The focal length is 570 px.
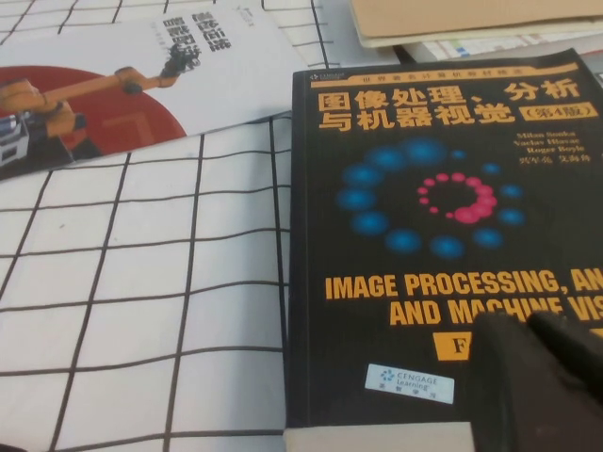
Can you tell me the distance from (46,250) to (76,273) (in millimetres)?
28

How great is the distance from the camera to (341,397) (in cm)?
20.5

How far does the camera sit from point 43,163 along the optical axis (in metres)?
0.37

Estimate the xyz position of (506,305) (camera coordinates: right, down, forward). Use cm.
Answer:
(8.4, 2.9, 23.0)

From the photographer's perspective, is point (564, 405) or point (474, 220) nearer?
point (564, 405)

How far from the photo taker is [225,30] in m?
0.51

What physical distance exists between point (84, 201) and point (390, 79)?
0.20m

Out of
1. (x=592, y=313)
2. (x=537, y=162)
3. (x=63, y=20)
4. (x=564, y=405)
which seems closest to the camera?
(x=564, y=405)

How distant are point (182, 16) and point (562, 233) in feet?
1.34

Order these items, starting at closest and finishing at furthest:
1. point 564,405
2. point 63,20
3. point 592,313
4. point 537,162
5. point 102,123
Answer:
point 564,405
point 592,313
point 537,162
point 102,123
point 63,20

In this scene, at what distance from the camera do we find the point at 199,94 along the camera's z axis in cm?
42.9

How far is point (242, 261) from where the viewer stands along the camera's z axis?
11.77 inches

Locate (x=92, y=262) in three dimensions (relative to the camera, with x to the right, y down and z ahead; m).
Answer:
(-0.108, 0.015, 0.305)

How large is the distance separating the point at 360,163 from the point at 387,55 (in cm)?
18.5

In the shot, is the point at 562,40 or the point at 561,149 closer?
the point at 561,149

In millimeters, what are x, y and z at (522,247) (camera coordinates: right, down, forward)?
(100, 6, 254)

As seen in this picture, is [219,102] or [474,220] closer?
[474,220]

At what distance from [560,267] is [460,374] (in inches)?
2.89

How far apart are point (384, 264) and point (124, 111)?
253 millimetres

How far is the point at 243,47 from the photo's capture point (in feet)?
1.58

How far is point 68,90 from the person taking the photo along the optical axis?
441 mm

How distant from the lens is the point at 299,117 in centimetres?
34.7

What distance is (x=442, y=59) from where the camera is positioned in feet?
1.36
